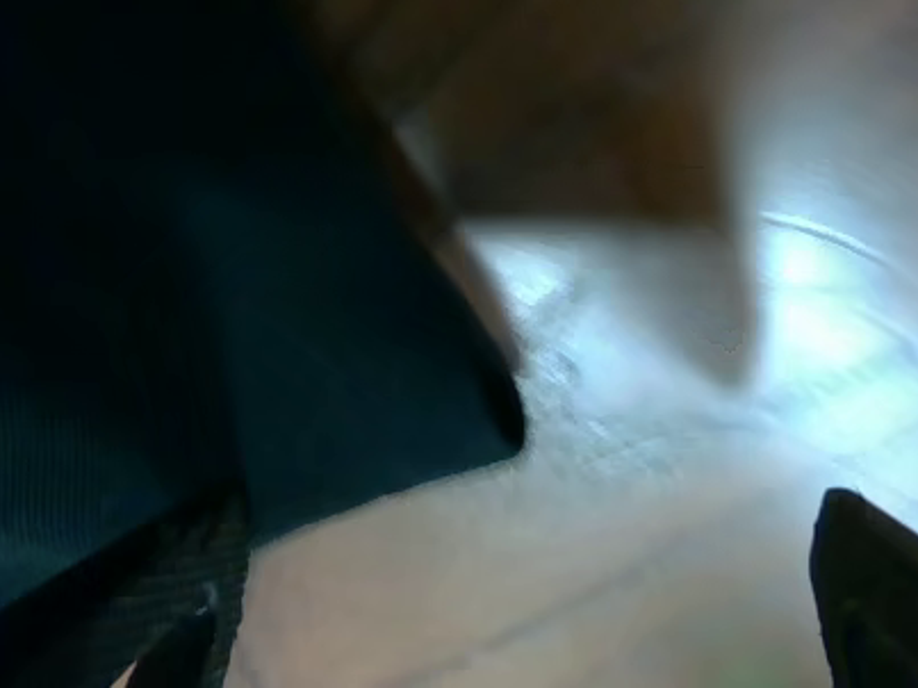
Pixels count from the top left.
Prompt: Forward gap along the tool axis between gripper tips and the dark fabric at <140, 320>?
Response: 13mm

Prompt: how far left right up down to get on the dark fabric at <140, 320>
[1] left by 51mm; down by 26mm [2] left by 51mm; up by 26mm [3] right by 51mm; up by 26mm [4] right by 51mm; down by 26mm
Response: [2]

